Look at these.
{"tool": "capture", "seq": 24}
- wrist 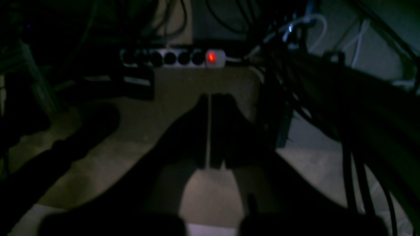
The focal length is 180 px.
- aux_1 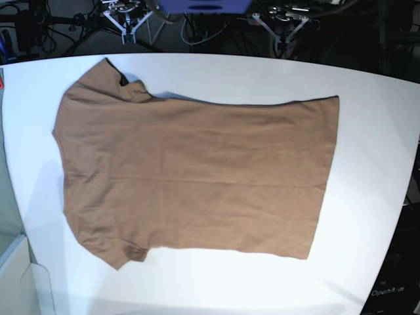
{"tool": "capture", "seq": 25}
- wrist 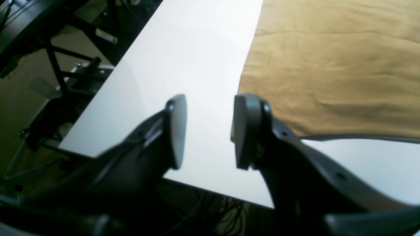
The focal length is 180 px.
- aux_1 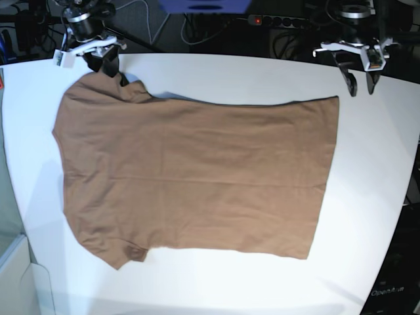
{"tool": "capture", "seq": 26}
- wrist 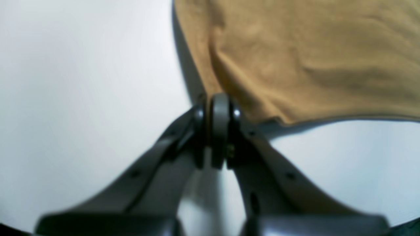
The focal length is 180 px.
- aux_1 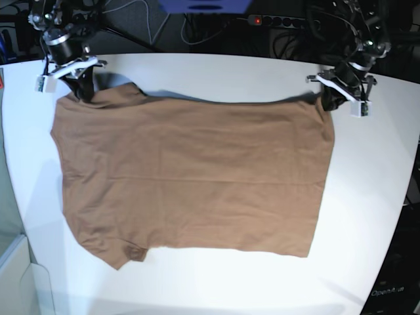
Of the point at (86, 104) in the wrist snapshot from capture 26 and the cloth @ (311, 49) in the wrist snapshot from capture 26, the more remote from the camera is the cloth @ (311, 49) in the wrist snapshot from capture 26.
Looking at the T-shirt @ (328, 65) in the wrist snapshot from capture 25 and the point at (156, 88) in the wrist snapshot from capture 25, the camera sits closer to the T-shirt @ (328, 65) in the wrist snapshot from capture 25.
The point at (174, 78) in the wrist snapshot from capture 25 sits 30 cm from the camera.
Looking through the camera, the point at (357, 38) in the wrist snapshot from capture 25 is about 26 cm away.
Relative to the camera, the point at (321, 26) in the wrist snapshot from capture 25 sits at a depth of 29 cm.
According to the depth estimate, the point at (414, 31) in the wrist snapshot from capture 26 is 17 cm from the camera.
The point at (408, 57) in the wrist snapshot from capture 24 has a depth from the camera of 25 cm.
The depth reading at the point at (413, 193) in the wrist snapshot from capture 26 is 16 cm.
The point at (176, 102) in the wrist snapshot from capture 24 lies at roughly 30 cm from the camera.
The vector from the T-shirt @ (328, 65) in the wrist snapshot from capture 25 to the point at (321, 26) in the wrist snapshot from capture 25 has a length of 9 cm.
